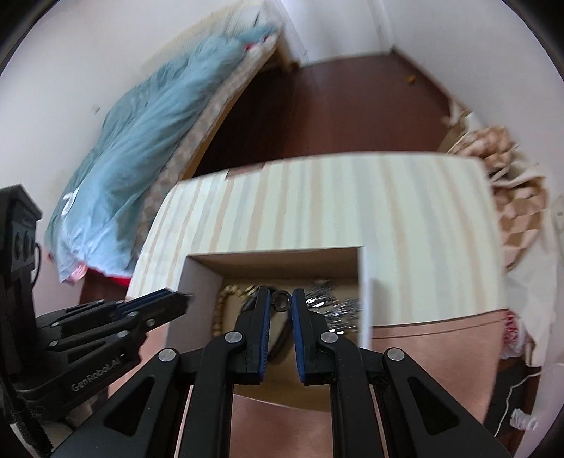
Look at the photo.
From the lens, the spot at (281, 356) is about 194 mm away.
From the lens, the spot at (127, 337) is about 83 mm away.
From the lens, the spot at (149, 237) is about 384 mm away.
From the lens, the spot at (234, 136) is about 1302 mm away.
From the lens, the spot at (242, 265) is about 210 mm away.
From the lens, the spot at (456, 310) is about 148 mm away.
